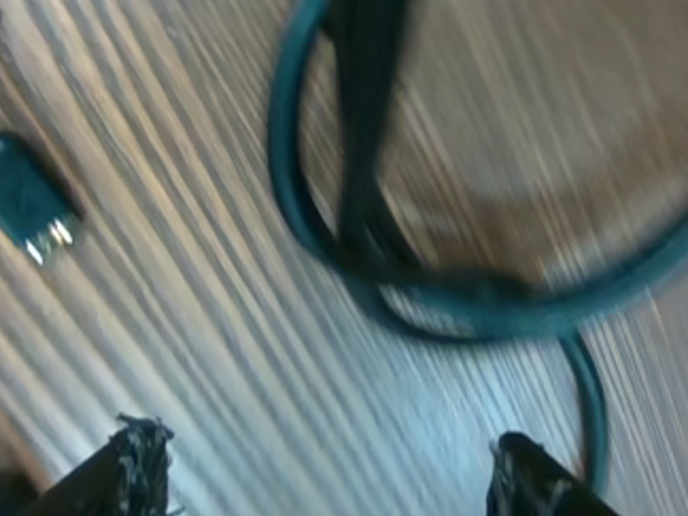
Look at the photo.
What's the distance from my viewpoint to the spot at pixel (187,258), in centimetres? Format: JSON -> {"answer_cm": 16.1}
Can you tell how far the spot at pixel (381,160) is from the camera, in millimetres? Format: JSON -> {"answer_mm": 157}
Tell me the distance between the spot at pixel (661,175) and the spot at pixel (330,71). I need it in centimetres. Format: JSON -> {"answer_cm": 8.6}
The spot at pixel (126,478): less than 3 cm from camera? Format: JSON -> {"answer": false}
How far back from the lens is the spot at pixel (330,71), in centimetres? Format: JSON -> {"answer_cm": 14.9}
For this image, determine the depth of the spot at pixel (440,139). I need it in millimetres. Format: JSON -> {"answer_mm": 158}
